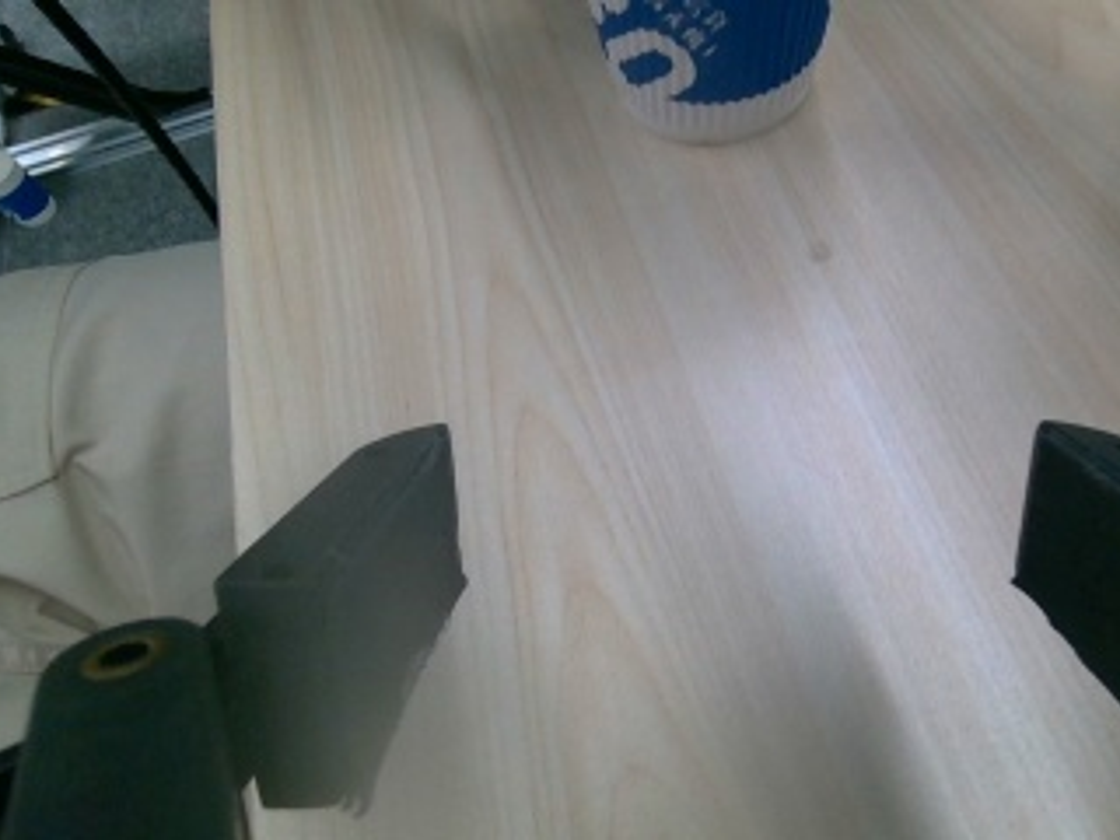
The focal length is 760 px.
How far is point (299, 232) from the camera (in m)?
0.206
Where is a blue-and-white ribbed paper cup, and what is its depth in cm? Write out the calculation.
Location: (712, 61)
Endpoints: (614, 71), (810, 71)
Size in the image = 810 − 614 = 196 px
Actual size ≈ 5.0 cm
Distance = focal length × actual size ÷ size in the image = 760 × 5.0 ÷ 196 = 19.4 cm
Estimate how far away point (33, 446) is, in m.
0.262
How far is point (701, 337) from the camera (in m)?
0.182
